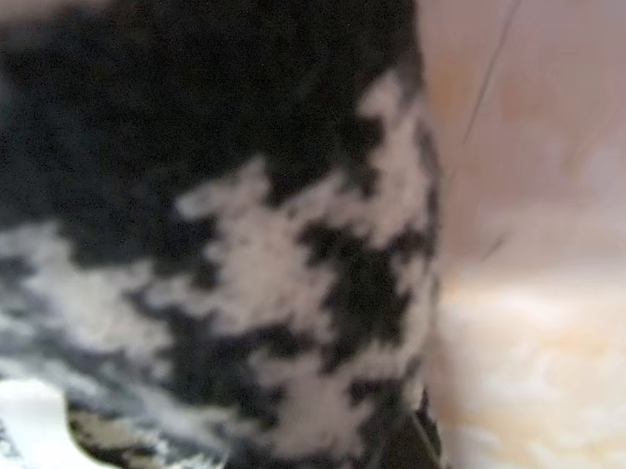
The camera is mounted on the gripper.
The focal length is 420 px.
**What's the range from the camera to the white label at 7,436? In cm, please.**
8.7

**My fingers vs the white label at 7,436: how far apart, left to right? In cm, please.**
6.5 left

